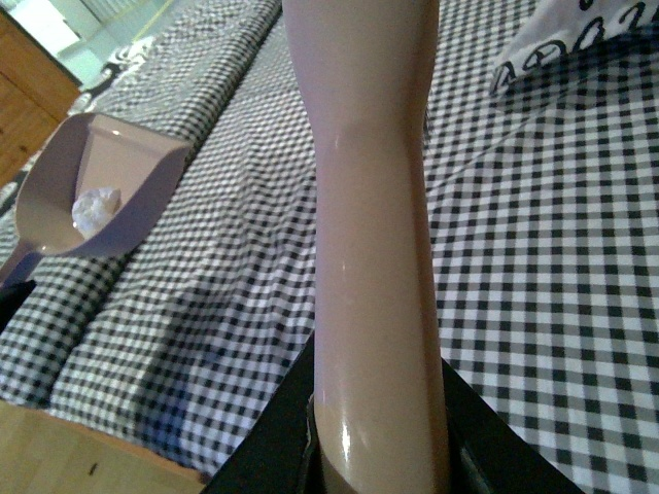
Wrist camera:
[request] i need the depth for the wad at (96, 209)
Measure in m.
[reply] 0.456 meters
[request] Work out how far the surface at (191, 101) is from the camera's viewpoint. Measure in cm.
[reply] 91.9 centimeters
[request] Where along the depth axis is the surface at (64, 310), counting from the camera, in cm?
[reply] 65.6 centimeters
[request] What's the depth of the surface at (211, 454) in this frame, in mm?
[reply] 448 millimeters
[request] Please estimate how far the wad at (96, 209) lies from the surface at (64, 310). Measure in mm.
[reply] 296 millimeters
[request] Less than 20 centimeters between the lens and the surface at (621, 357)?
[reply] no
